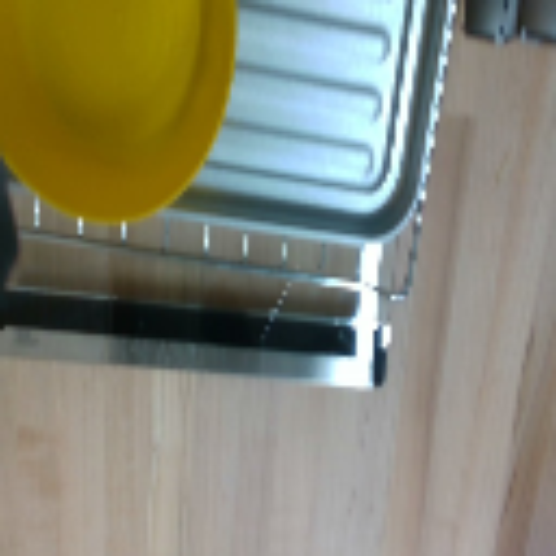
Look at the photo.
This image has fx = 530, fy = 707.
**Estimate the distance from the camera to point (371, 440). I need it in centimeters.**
About 44.2 cm.

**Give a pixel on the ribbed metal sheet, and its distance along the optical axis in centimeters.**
(327, 119), 30.1 cm

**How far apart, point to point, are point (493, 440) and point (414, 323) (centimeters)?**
About 10.6 cm.

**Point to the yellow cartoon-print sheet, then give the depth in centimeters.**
I can't tell, because I don't see any yellow cartoon-print sheet.

